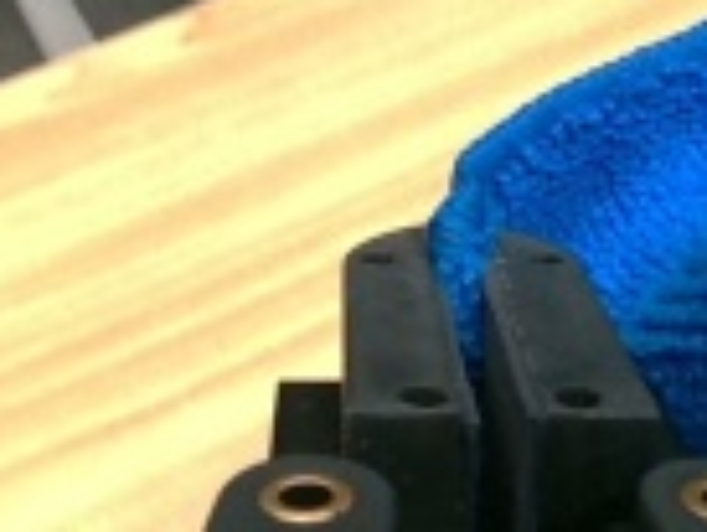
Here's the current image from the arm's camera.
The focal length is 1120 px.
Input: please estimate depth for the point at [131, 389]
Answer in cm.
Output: 22.4
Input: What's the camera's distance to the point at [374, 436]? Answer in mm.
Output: 79
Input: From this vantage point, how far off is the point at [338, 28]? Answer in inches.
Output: 12.0
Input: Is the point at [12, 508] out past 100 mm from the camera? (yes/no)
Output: yes
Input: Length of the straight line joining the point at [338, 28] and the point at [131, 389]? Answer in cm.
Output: 12.6
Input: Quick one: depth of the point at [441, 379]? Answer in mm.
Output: 83
